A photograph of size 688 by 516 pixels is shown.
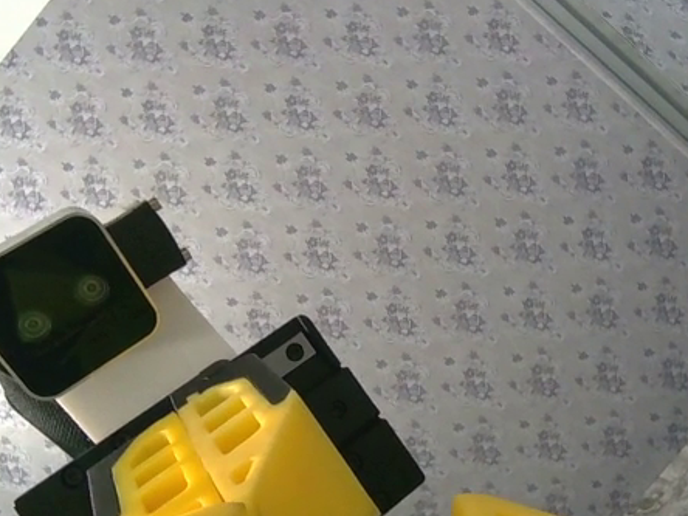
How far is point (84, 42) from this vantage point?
742 mm

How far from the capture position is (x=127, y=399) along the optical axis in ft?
0.56

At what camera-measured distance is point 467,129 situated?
2.508ft

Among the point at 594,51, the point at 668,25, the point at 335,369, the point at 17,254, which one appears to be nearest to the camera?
the point at 17,254

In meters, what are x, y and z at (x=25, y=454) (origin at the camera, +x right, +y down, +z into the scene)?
(-0.405, 0.250, 0.748)

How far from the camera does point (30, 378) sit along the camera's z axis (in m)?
0.17

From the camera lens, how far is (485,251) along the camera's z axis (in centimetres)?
76.8

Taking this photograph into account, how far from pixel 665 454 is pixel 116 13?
35.20 inches

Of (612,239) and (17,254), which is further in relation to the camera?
(612,239)

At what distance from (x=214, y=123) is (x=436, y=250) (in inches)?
12.42

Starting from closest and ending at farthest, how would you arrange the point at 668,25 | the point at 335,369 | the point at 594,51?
1. the point at 335,369
2. the point at 668,25
3. the point at 594,51

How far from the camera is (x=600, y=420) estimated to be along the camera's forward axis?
777mm

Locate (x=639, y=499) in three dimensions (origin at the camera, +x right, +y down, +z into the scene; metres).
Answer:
(0.357, 0.292, 0.711)

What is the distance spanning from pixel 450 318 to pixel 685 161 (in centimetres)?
36.0

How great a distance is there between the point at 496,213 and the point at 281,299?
29.2cm

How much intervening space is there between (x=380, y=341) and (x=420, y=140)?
25.7 cm

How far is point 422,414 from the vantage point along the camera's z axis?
0.77 metres

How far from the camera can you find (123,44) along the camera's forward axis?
2.443 ft

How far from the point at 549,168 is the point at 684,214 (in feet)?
0.61

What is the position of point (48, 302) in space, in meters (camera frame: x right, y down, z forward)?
(-0.085, 0.013, 0.172)

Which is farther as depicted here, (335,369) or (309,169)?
(309,169)

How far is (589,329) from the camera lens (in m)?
0.78

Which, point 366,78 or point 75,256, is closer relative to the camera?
point 75,256
